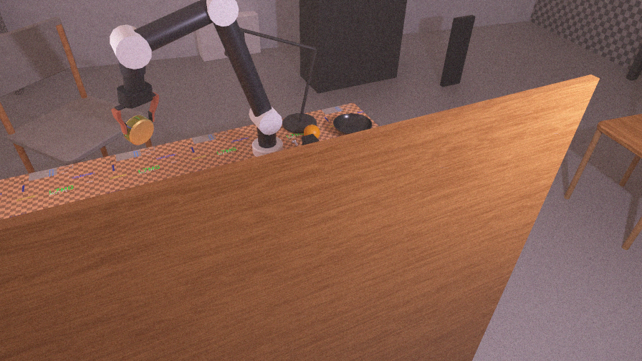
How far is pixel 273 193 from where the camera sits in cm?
66.6

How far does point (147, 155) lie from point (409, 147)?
3.610ft

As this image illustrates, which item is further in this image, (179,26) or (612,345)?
(612,345)

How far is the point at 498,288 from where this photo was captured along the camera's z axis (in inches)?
49.90

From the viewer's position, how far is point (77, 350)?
681mm

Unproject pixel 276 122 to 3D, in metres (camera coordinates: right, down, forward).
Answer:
(-0.148, -0.196, 1.449)

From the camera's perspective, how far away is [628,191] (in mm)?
2372

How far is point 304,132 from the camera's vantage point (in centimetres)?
159.6

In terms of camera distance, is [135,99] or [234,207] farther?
[135,99]

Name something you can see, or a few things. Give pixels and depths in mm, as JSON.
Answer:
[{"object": "bowl", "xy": [352, 123], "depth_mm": 1705}, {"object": "can", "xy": [139, 130], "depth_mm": 1249}]

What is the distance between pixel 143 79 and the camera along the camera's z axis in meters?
1.161

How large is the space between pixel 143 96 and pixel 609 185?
245.0 cm

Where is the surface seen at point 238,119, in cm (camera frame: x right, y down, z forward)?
(-55.4, -41.3, 290.8)

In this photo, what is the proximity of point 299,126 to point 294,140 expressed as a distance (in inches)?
3.45

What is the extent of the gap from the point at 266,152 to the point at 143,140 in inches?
15.82

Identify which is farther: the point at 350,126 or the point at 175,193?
the point at 350,126

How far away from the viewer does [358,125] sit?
5.566 ft

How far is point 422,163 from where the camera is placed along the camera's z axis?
0.781 metres
